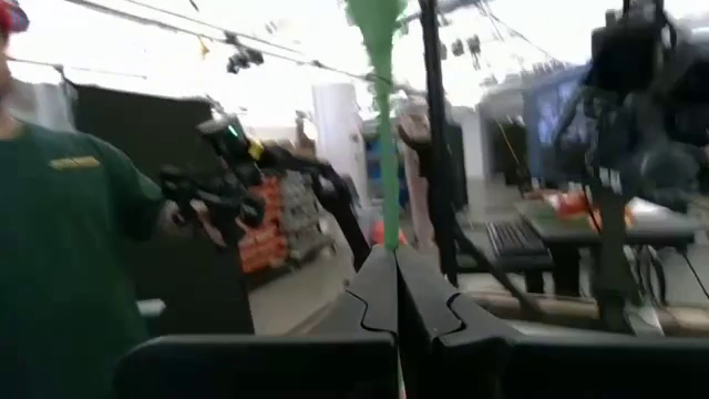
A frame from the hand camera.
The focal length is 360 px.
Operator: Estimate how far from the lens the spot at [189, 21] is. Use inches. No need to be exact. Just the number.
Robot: 128
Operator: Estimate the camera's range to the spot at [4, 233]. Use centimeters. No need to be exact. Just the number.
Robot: 45
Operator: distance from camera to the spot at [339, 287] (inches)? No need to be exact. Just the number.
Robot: 135
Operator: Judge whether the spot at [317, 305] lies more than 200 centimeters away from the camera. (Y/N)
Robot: Y
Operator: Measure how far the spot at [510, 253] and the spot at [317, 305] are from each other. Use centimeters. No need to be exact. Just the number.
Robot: 222
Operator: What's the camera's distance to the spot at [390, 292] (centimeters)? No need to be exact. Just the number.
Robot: 8
